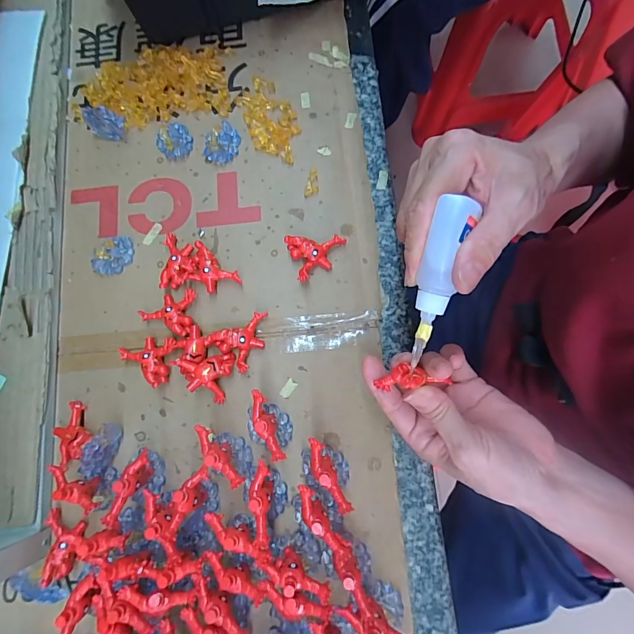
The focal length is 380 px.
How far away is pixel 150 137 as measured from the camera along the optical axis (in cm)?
34.8

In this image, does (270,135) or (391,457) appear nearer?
(391,457)

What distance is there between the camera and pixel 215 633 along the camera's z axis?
9.23 inches

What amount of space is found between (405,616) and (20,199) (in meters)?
0.449

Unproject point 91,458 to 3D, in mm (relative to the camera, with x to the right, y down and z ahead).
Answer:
(-166, 104, 273)

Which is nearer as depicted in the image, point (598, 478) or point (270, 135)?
point (598, 478)

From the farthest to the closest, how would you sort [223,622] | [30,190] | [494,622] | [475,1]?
[475,1] → [494,622] → [30,190] → [223,622]

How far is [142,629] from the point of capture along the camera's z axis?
23.6cm

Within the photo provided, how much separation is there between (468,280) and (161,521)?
246mm

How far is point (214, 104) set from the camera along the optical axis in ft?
1.146

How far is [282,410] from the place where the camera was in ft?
0.973

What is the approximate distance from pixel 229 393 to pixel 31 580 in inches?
7.51

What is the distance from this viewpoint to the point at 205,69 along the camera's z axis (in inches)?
13.65

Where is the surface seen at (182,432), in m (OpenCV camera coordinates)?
(-0.108, 0.093, 0.300)

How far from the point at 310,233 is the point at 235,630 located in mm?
286

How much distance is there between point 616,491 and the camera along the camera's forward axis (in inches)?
9.79

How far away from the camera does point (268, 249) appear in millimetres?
323

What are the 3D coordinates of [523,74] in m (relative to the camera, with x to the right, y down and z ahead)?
(0.643, -0.758, 1.184)

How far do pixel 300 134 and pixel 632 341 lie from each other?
293 mm

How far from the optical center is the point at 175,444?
298 millimetres

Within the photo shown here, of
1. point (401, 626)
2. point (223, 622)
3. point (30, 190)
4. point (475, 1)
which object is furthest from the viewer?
point (475, 1)

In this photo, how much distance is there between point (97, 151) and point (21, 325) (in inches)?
6.76

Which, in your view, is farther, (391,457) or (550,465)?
(391,457)
